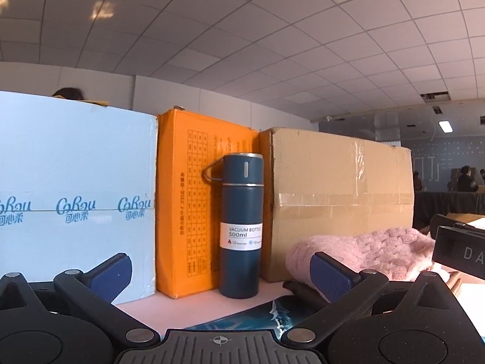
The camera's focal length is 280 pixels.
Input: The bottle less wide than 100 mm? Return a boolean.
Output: true
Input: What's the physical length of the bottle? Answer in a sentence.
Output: The actual length of the bottle is close to 219 mm.
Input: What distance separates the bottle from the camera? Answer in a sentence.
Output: The bottle lies at roughly 395 mm from the camera.
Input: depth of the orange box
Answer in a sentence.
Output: Measured from the camera, the orange box is 408 mm away.
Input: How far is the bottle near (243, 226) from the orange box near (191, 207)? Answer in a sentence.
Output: The distance separating the bottle and the orange box is roughly 81 mm.
